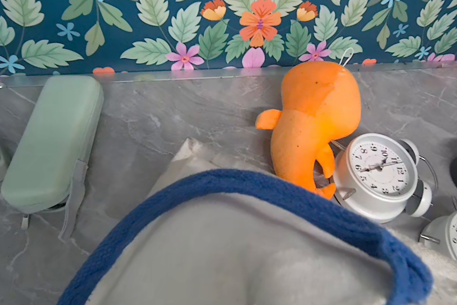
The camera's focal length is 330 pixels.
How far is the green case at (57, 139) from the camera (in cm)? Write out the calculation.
Actual size ≈ 17.1 cm
Endpoints: (35, 213), (77, 75)
Size in the image = √((77 - 35)² + (213 - 75)²) = 144 px
Depth = focal length × actual size / size in the image = 330 × 17.1 / 144 = 39.2 cm
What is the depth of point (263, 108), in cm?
54.7
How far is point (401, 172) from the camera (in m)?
0.462
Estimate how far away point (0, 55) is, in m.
0.478
